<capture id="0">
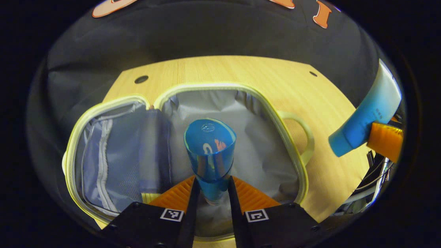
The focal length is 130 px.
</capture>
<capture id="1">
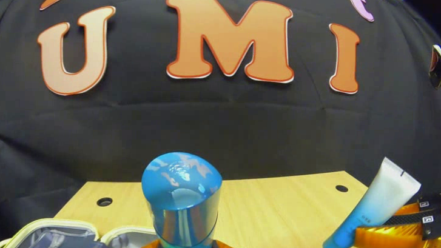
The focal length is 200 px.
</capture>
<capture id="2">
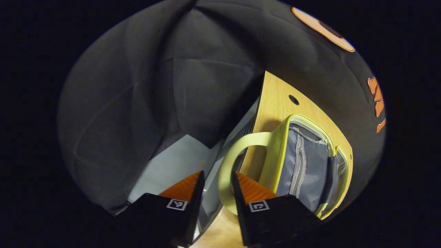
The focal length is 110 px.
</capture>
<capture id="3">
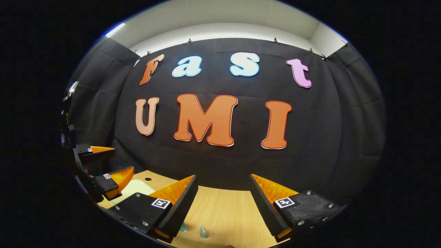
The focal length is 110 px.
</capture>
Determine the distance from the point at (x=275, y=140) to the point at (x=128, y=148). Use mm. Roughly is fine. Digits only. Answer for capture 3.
1077
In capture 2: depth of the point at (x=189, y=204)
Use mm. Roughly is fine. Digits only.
61
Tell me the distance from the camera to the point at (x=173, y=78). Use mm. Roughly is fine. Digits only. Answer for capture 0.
383
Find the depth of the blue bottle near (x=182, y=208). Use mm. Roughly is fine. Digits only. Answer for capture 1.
66
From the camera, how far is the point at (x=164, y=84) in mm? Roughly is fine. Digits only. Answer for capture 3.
622
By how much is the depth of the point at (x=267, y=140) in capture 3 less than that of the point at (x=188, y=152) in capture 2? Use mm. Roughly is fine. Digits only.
287
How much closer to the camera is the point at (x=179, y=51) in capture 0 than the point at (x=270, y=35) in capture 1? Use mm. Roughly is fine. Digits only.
99
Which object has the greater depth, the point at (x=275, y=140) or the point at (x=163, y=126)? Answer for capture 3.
point at (x=163, y=126)
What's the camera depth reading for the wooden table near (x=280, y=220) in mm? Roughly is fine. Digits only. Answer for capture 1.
444
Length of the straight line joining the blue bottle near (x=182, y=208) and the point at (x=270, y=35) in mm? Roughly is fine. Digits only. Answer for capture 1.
597
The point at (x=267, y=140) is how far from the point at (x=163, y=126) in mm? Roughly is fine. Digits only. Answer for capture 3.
600
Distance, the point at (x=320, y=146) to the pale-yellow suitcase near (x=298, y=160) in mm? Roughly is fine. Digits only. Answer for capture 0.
169
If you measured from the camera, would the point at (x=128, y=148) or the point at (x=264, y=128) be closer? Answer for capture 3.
point at (x=264, y=128)
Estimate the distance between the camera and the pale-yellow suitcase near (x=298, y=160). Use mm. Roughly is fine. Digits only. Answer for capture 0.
168
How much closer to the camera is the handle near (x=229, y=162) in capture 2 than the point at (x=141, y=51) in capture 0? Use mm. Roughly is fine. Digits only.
210
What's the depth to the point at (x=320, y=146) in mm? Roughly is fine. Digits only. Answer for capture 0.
254
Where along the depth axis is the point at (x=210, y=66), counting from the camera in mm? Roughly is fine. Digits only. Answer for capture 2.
409
